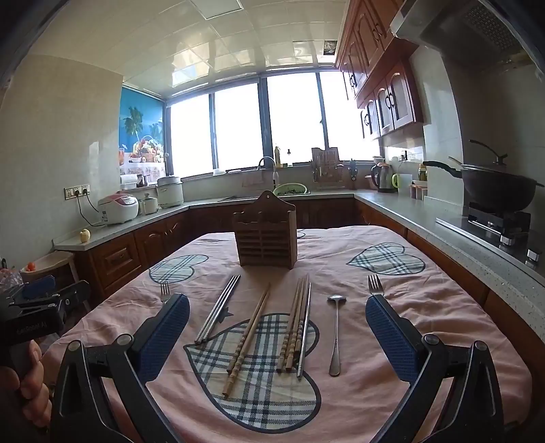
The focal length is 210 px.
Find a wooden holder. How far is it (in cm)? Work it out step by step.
Position in the image: (265, 229)
Opposite edges: (263, 191), (265, 265)
Size in the image = √((265 - 263)² + (265 - 191)²) = 74 px
Real size ≈ 19.2 cm
Depth = focal length × real size / size in the image = 210 × 19.2 / 74 = 54.5 cm
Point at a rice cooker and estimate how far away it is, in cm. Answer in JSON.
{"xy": [169, 186], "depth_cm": 177.7}
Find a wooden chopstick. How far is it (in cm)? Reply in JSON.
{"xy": [250, 323], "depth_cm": 30.9}
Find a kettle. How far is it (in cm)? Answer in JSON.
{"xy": [381, 172], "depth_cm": 157.2}
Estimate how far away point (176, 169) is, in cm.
243.8
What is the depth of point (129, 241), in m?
1.073
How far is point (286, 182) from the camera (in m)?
2.138
